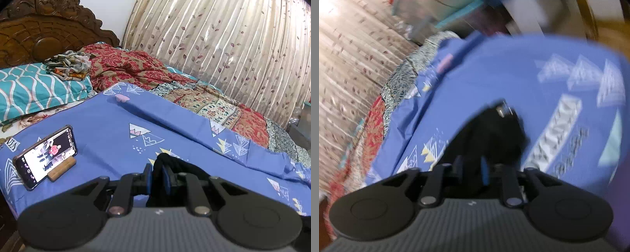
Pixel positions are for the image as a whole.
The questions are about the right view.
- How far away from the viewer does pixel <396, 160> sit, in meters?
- Somewhere near 0.502 meters.
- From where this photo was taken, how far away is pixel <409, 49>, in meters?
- Approximately 1.157 meters.
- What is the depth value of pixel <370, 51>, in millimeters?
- Pixel <370, 51> sits about 938 millimeters away.
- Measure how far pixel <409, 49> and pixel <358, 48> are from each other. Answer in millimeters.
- My estimate is 504 millimeters.
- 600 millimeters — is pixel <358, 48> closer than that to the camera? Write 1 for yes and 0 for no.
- 0
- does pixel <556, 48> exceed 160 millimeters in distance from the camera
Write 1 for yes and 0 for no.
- 1
